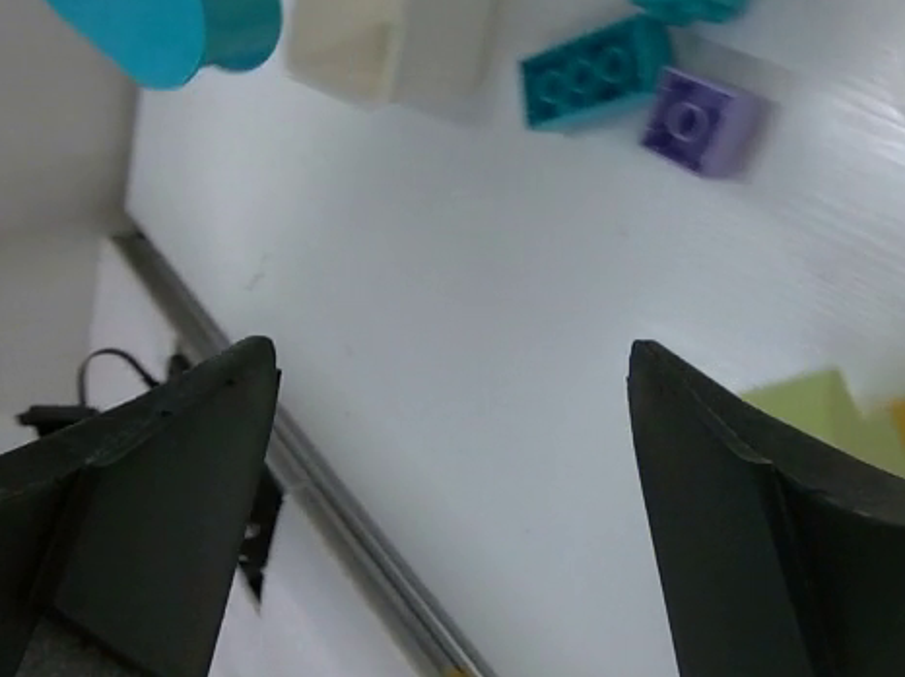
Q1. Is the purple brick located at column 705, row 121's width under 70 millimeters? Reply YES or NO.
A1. YES

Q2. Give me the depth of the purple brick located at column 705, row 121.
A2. 272 millimeters

